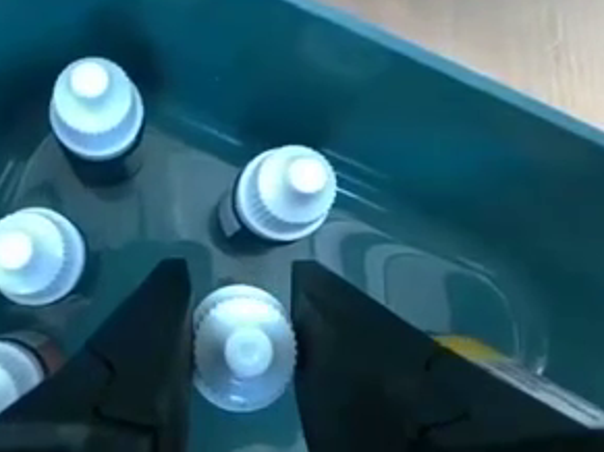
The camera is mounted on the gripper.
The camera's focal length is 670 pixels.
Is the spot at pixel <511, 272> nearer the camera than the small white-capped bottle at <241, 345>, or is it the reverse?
The small white-capped bottle at <241, 345>.
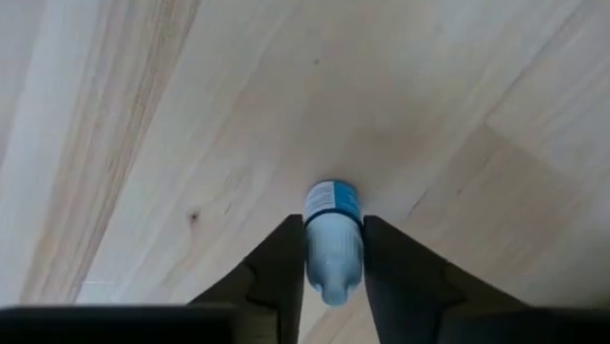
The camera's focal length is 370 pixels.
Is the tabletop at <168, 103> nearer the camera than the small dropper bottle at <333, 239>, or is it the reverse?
The small dropper bottle.
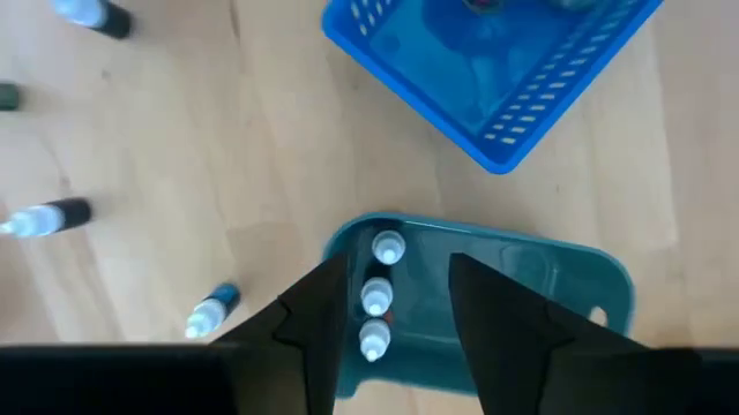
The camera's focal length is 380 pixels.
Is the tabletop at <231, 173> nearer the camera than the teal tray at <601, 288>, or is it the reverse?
The teal tray.
